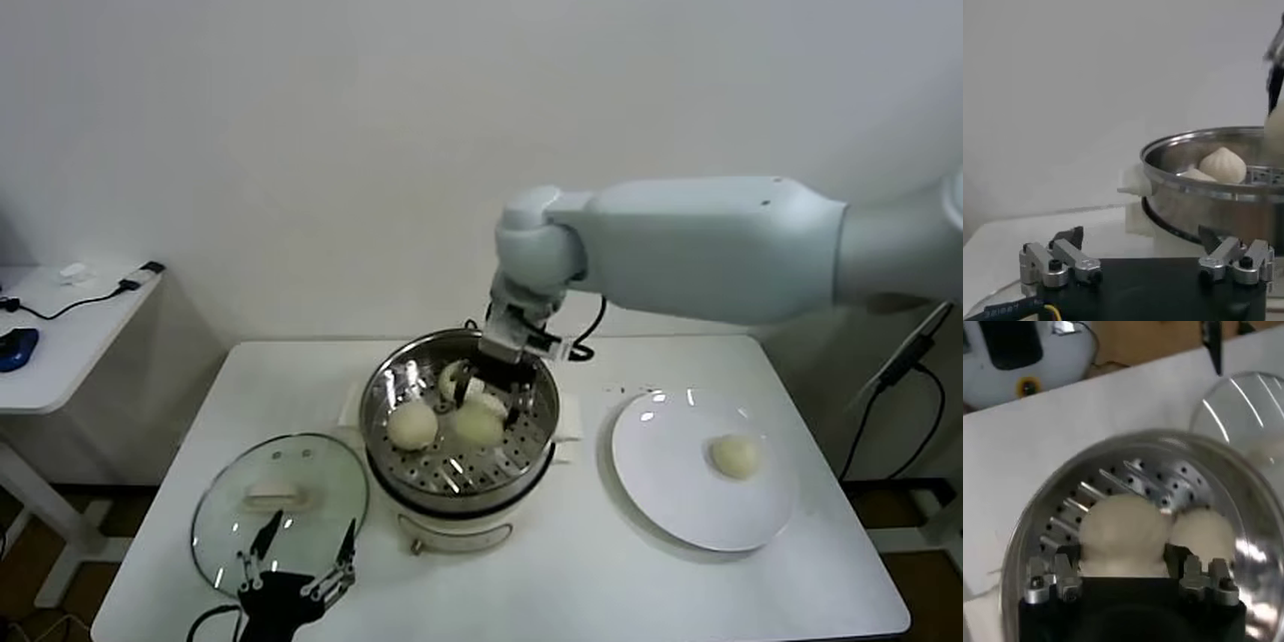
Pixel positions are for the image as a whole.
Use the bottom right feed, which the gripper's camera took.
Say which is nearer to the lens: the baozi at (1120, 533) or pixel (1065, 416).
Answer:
baozi at (1120, 533)
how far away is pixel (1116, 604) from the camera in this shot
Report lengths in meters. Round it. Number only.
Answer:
0.14
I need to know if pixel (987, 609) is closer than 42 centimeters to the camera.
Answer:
yes
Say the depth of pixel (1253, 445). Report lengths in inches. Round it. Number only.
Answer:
21
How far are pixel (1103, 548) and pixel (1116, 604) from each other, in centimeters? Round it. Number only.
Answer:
8
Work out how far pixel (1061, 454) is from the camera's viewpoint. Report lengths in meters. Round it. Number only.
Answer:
0.46
